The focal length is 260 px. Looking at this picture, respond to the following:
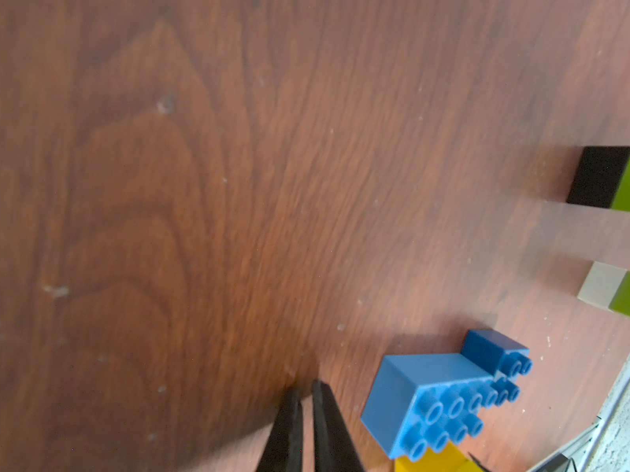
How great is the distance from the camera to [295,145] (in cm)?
7.1

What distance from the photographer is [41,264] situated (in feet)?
0.171

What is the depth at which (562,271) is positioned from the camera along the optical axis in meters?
0.188

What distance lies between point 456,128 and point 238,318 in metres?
0.099

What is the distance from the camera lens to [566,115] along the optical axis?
135 mm

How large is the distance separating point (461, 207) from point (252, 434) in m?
0.116

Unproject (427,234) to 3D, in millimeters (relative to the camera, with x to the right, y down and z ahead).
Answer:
(45, 0, 108)

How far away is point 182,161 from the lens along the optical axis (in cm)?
6.0

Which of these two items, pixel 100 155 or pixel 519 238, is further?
pixel 519 238

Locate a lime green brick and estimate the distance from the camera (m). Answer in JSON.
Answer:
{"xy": [625, 297], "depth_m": 0.198}

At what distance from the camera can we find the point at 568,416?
1.061 ft

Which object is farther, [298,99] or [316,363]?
[316,363]

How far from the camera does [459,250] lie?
0.400 ft

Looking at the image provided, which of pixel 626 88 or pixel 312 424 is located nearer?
pixel 312 424

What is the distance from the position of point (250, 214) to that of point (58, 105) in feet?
0.134

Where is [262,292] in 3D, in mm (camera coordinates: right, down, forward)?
(-16, 16, 78)

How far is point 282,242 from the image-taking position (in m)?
0.077

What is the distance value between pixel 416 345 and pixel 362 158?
9.0cm
